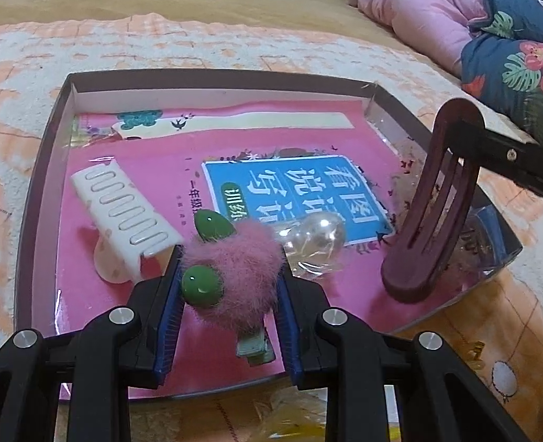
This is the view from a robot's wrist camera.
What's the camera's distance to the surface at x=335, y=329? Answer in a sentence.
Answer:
By my estimate, the surface at x=335, y=329 is 7.8 cm from the camera.
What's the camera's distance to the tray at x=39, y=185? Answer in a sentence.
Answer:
By my estimate, the tray at x=39, y=185 is 13.0 cm from the camera.
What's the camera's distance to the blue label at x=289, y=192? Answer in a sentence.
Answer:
By my estimate, the blue label at x=289, y=192 is 21.4 cm from the camera.
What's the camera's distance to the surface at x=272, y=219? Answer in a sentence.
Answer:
By my estimate, the surface at x=272, y=219 is 19.5 cm from the camera.
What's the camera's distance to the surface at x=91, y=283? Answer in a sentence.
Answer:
By my estimate, the surface at x=91, y=283 is 13.9 cm from the camera.
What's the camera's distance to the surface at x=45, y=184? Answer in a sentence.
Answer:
By my estimate, the surface at x=45, y=184 is 13.9 cm from the camera.
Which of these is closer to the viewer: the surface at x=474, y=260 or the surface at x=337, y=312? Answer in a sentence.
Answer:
Checking the surface at x=474, y=260 against the surface at x=337, y=312, the one with less depth is the surface at x=337, y=312.
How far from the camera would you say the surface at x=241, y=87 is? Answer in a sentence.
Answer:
Looking through the camera, the surface at x=241, y=87 is about 25.9 cm away.
